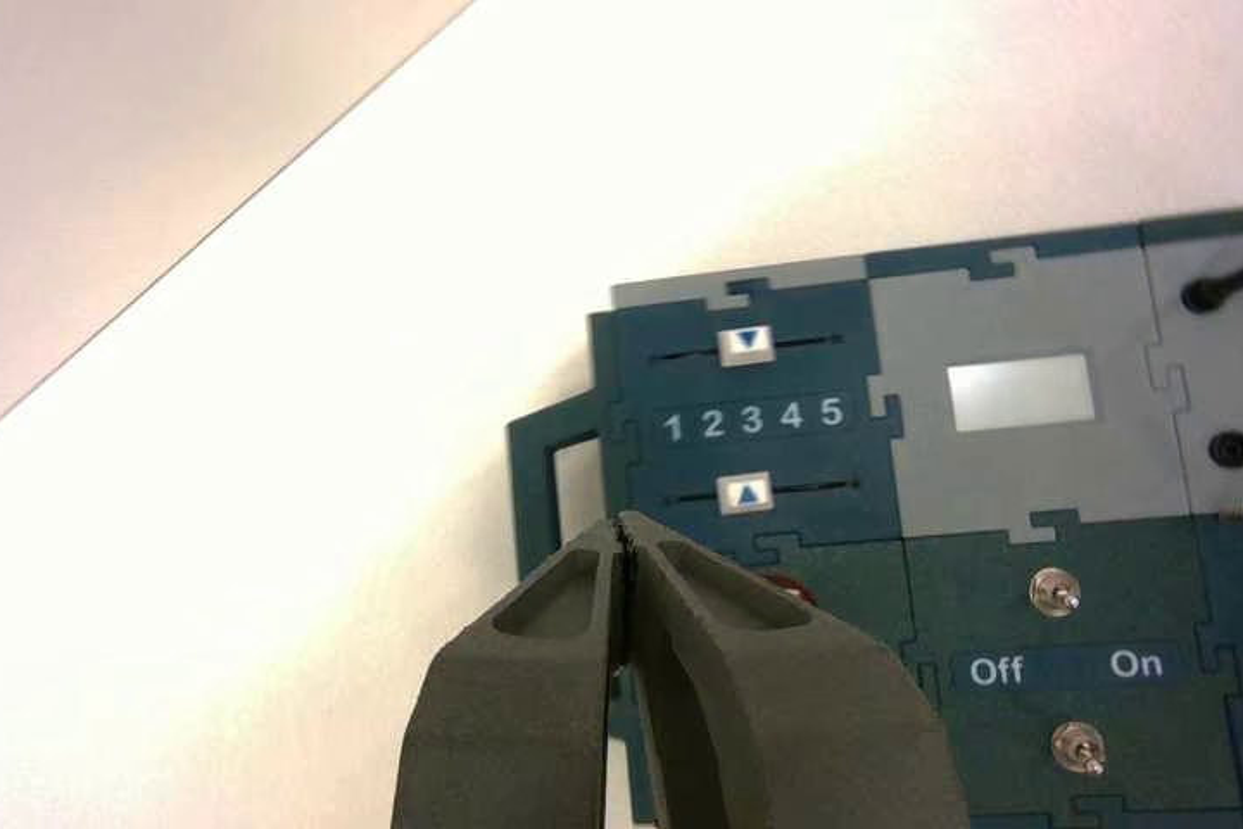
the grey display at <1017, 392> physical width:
25 mm.
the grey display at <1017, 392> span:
49 mm.
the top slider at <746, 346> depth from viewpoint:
286 mm.
